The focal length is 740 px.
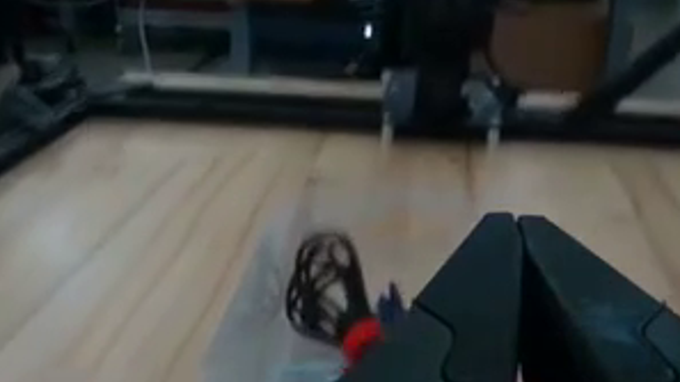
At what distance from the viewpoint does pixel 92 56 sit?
431.8 cm

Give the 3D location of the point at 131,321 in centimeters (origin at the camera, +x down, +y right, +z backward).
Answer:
(7.4, -11.8, -46.1)

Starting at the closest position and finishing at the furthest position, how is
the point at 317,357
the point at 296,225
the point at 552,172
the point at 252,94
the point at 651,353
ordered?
the point at 651,353
the point at 317,357
the point at 296,225
the point at 552,172
the point at 252,94

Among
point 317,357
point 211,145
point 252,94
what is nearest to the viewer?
point 317,357

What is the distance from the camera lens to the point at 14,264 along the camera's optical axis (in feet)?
1.73

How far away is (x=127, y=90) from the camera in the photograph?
86.1 centimetres

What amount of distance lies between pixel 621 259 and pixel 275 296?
0.810 ft

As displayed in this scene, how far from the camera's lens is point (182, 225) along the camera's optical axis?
58.0 cm

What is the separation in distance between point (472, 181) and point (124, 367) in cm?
34.8

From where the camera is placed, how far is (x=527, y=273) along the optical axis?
0.09 meters

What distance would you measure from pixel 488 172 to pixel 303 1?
1746mm

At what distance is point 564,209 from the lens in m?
0.61

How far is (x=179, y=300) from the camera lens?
1.580ft

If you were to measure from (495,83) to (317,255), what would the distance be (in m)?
0.43

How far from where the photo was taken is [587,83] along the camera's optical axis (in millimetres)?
2600

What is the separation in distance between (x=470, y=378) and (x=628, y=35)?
2732 millimetres

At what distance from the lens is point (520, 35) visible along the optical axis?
8.462 feet

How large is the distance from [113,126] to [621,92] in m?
0.53

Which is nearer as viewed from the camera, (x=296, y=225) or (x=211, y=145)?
(x=296, y=225)

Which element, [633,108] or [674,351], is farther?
[633,108]

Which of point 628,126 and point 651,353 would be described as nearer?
point 651,353

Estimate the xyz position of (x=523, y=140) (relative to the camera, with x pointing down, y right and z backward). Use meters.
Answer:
(-0.053, 0.195, -0.767)

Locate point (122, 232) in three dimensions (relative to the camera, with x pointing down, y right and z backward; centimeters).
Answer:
(2.8, -15.4, -57.4)
